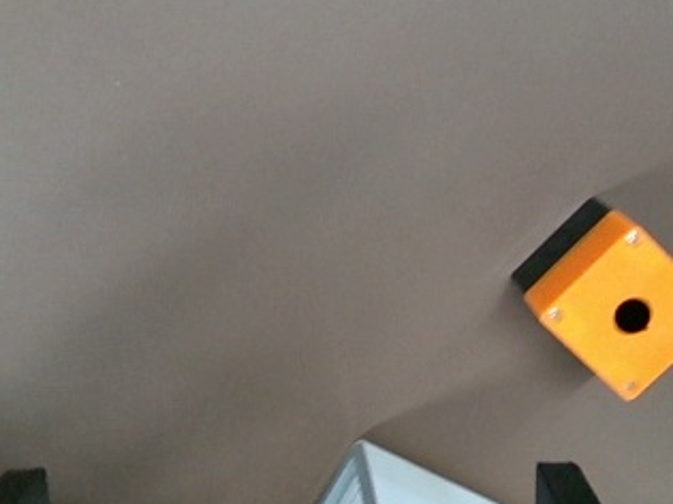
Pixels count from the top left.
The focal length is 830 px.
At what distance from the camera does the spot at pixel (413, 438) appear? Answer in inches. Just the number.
21.3
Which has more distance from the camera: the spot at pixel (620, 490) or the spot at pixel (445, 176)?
spot at pixel (620, 490)
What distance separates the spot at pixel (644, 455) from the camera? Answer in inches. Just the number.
21.9
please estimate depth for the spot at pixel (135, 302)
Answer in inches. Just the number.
19.6
